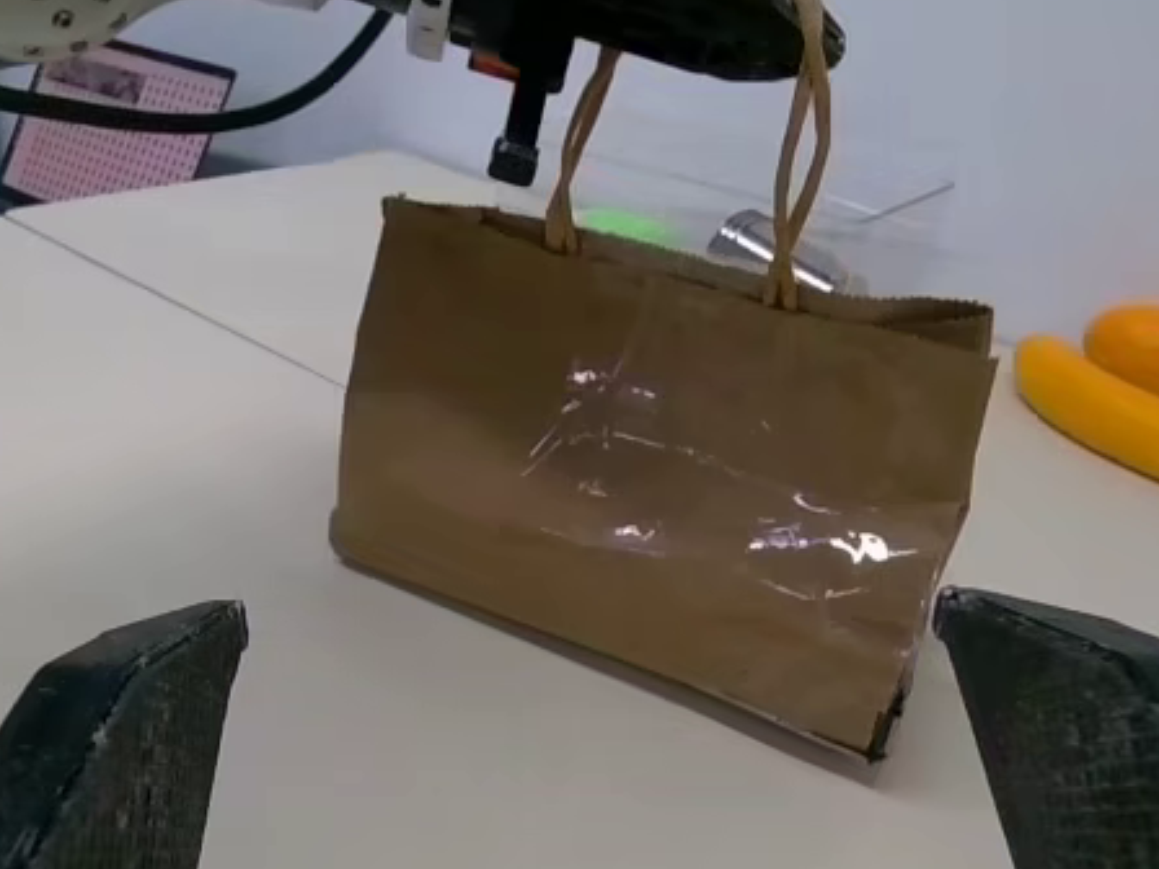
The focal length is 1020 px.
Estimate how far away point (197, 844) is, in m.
0.089
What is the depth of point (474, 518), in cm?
36.0
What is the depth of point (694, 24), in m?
0.273
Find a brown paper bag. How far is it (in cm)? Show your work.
Location: (686, 466)
Edge pixels: (398, 199), (985, 403)
Span in pixels = sqrt((985 - 398)^2 + (403 - 199)^2) = 621 px
Physical span: about 19.9 cm
Depth = focal length * physical span / span in pixels = 1020 * 19.9 / 621 = 32.7 cm
